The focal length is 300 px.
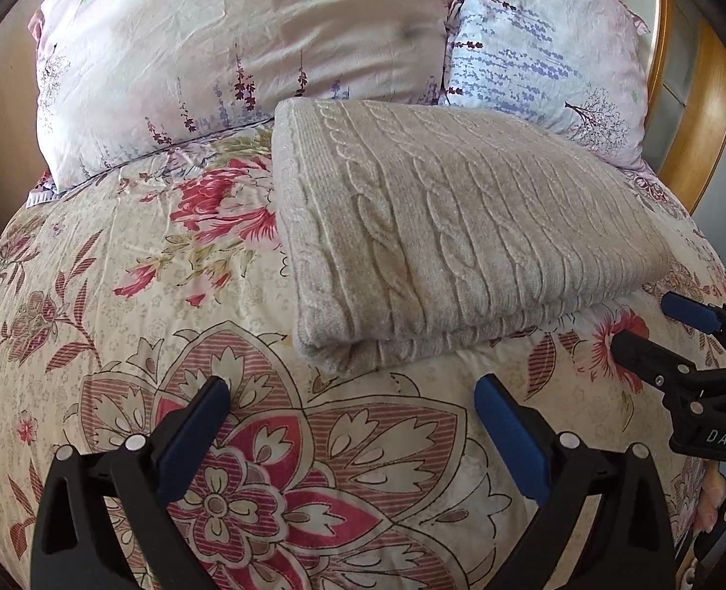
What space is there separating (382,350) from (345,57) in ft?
0.912

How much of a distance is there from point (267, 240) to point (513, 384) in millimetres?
145

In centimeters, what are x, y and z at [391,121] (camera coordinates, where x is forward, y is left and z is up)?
(15.0, -1.7, 9.9)

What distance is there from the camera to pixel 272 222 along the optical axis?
6.74 inches

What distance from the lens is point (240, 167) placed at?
0.695 feet

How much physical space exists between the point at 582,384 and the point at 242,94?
1.130 ft

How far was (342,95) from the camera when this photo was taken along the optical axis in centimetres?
25.9

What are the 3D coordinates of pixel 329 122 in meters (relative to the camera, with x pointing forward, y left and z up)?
(0.140, 0.017, 0.092)

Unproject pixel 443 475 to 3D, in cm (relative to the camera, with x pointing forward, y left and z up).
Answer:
(9.2, -3.0, -6.6)

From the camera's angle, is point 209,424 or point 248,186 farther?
point 248,186

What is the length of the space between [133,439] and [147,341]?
0.250 feet

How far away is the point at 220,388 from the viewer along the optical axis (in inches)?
3.94

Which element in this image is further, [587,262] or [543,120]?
[543,120]

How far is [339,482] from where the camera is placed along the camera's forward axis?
90 millimetres

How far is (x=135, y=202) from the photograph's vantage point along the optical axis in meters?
0.189

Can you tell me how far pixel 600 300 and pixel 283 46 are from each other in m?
0.320

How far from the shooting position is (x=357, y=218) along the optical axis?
10.7 centimetres

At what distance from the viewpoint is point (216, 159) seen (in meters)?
0.219

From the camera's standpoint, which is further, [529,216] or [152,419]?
[529,216]

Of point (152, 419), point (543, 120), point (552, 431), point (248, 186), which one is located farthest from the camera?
point (543, 120)

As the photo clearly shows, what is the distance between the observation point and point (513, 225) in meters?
0.115

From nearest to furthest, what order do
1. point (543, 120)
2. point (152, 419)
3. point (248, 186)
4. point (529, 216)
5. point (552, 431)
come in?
point (552, 431)
point (152, 419)
point (529, 216)
point (248, 186)
point (543, 120)
